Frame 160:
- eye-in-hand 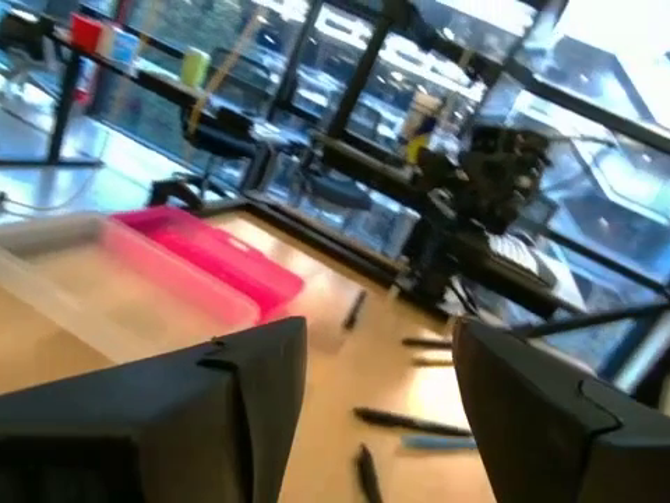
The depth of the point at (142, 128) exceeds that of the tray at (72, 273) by 2.77 m.
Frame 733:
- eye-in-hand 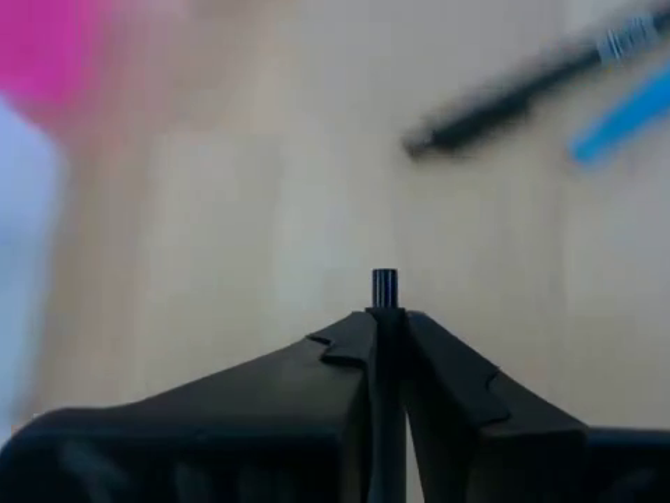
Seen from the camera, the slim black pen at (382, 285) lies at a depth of 0.11 m.
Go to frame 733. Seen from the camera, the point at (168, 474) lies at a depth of 0.04 m.
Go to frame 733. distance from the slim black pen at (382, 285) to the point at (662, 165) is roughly 0.10 m
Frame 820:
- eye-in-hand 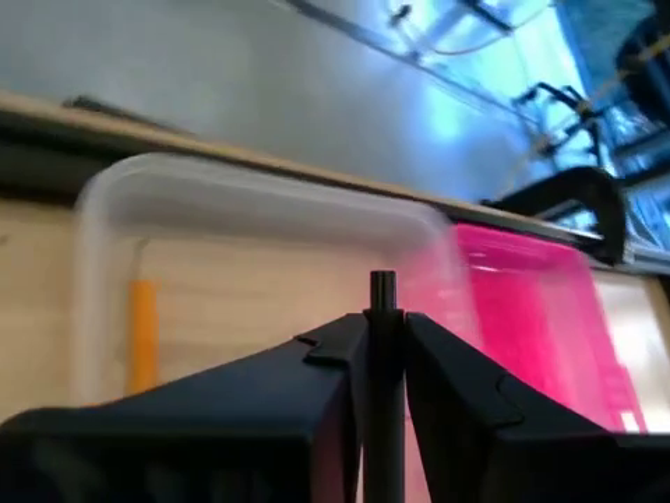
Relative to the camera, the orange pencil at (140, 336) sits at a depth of 0.13 m.
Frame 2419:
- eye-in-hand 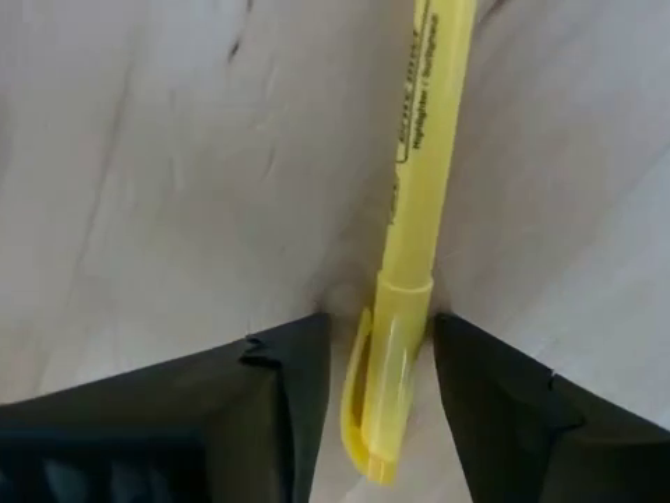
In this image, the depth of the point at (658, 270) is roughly 0.09 m.
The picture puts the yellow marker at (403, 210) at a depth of 0.08 m.
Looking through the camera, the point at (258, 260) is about 0.08 m away.
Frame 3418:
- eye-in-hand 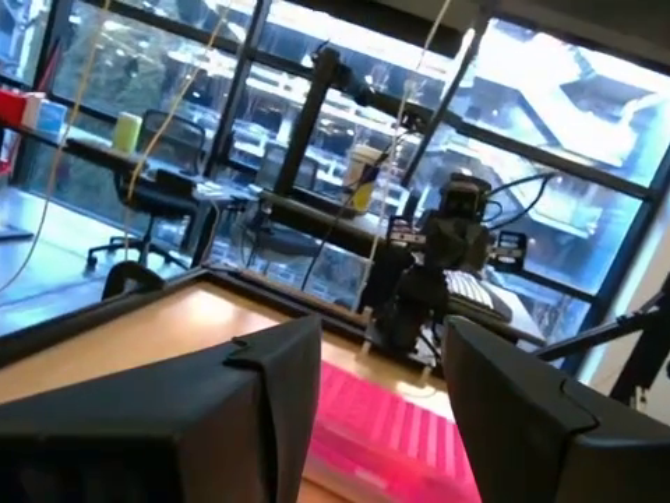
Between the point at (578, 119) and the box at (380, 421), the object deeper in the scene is the point at (578, 119).
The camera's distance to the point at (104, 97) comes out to 3.07 m.
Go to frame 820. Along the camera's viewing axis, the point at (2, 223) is 0.12 m out.
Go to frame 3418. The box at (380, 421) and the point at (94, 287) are 2.29 m apart.
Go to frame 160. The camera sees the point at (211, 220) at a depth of 0.71 m.
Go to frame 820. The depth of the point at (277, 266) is 0.17 m.
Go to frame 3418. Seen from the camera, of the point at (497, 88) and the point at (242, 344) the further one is the point at (497, 88).
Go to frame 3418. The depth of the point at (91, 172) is 3.09 m.
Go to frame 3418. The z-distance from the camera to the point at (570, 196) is 2.84 m.
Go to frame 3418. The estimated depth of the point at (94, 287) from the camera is 2.31 m.
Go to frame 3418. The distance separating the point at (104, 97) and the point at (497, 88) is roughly 2.62 m.
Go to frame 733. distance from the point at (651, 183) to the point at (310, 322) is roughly 0.11 m
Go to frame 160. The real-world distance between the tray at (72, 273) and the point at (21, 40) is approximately 2.61 m.
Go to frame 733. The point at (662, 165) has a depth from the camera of 0.14 m.
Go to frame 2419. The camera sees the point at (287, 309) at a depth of 0.09 m.
